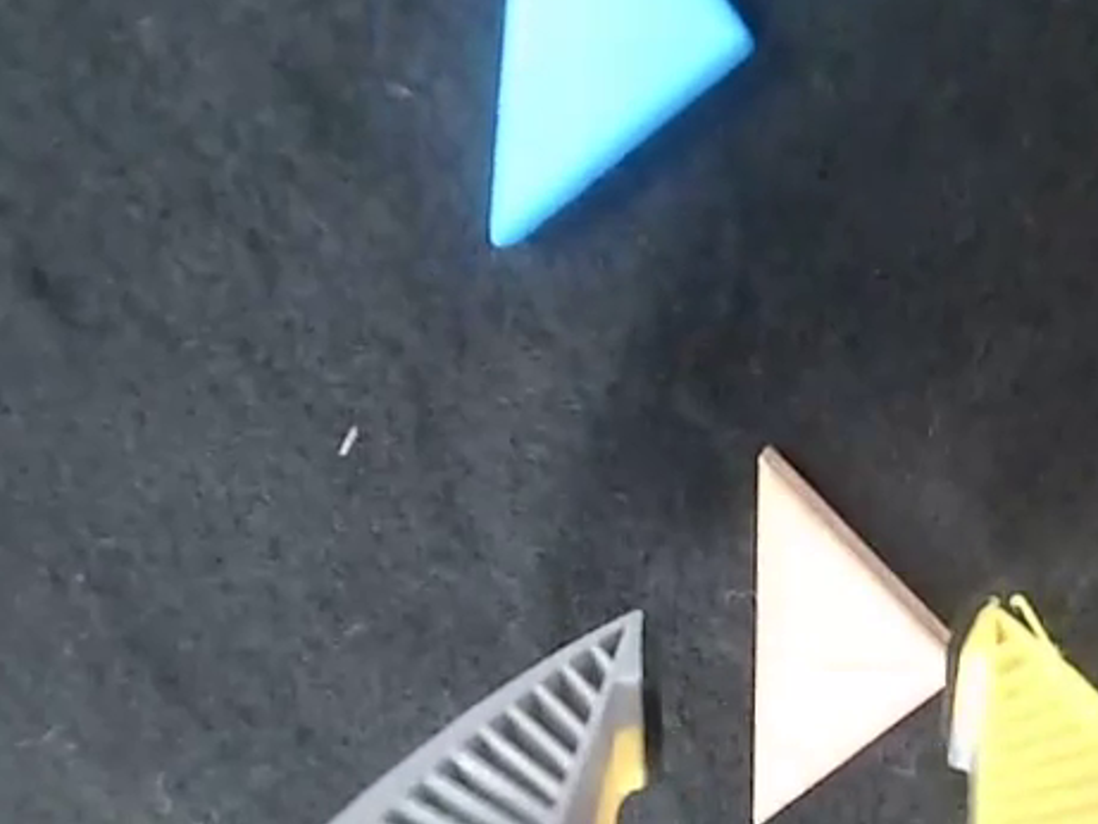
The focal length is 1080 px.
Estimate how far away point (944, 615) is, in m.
0.133
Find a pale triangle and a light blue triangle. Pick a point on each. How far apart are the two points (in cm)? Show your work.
Pale triangle: pixel (832, 651), depth ≈ 13.5 cm
Light blue triangle: pixel (601, 55), depth ≈ 10.5 cm
Offset across the image ≈ 6.7 cm
Depth offset = 13.5 − 10.5 = 3.0 cm
Total distance = √(offset across the image² + depth offset²) = √(6.7² + 3.0²) = 7.3 cm
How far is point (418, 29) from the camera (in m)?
0.114
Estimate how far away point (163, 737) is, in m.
0.147
